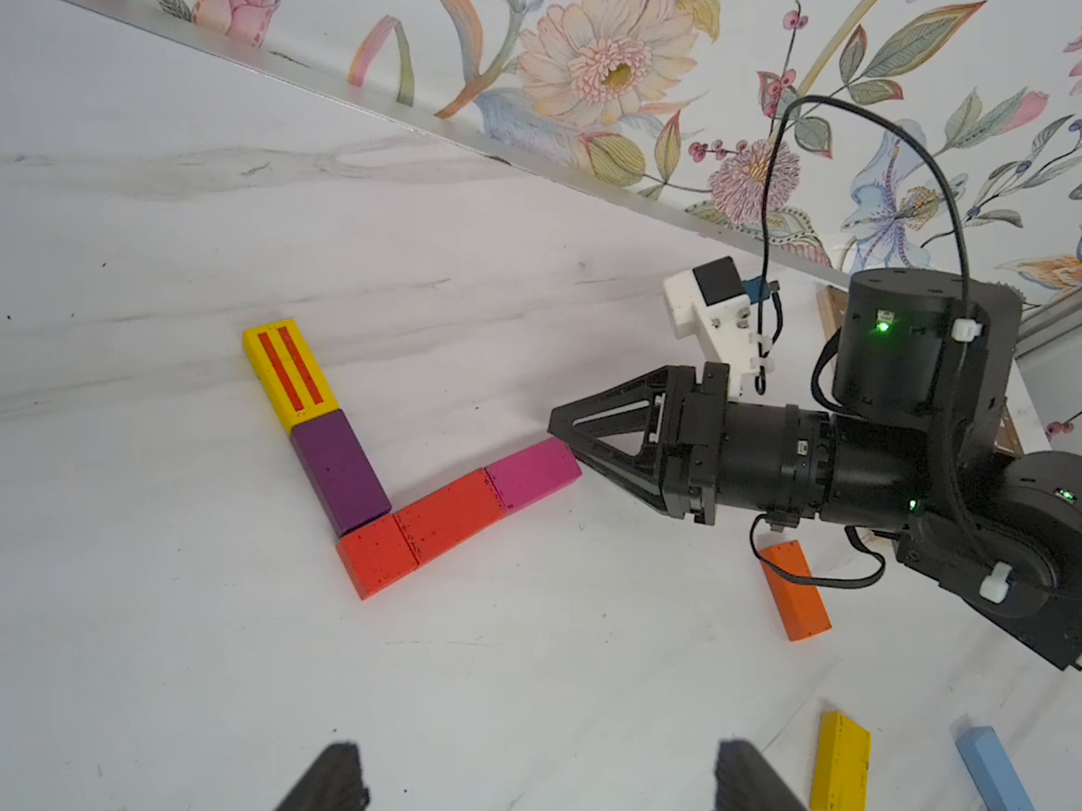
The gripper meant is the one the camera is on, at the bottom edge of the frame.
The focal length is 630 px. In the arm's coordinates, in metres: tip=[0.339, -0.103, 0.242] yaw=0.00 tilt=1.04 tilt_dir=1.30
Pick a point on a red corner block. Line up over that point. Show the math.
Red corner block: pixel (378, 559)
Spot straight below the gripper: (323, 794)
Offset right in the image ≈ 0.008 m
Offset up in the image ≈ 0.097 m
Image right, in the arm's axes = (cos(yaw), sin(yaw)) = (cos(0.00), sin(0.00)) = (1.000, 0.000)
Image up, in the arm's axes = (-sin(yaw), cos(yaw)) = (0.000, 1.000)
Move = offset right × image right + offset up × image up = 0.008 × (1.000, 0.000) + 0.097 × (0.000, 1.000) = (0.008, 0.097) m
Goal = tip + move = (0.339, -0.103) + (0.008, 0.097) = (0.347, -0.006) m
Distance to move = √(0.008² + 0.097²) = 0.097 m
Lined up to begin with (within 0.02 m)? 0.097 ≥ 0.02, so no
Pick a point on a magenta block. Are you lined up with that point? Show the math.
Magenta block: pixel (540, 470)
Spot straight below the gripper: (323, 794)
Offset right in the image ≈ 0.097 m
Offset up in the image ≈ 0.161 m
Image right, in the arm's axes = (cos(yaw), sin(yaw)) = (cos(0.00), sin(0.00)) = (1.000, 0.000)
Image up, in the arm's axes = (-sin(yaw), cos(yaw)) = (0.000, 1.000)
Move = offset right × image right + offset up × image up = 0.097 × (1.000, 0.000) + 0.161 × (0.000, 1.000) = (0.097, 0.161) m
Goal = tip + move = (0.339, -0.103) + (0.097, 0.161) = (0.436, 0.058) m
Distance to move = √(0.097² + 0.161²) = 0.188 m
Lined up (within 0.02 m)? 0.188 ≥ 0.02, so no
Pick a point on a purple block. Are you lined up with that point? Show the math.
Purple block: pixel (329, 450)
Spot straight below the gripper: (323, 794)
Offset right in the image ≈ -0.024 m
Offset up in the image ≈ 0.148 m
Image right, in the arm's axes = (cos(yaw), sin(yaw)) = (cos(0.00), sin(0.00)) = (1.000, 0.000)
Image up, in the arm's axes = (-sin(yaw), cos(yaw)) = (0.000, 1.000)
Move = offset right × image right + offset up × image up = -0.024 × (1.000, 0.000) + 0.148 × (0.000, 1.000) = (-0.024, 0.148) m
Goal = tip + move = (0.339, -0.103) + (-0.024, 0.148) = (0.315, 0.045) m
Distance to move = √((-0.024)² + 0.148²) = 0.150 m
Lined up (within 0.02 m)? 0.150 ≥ 0.02, so no
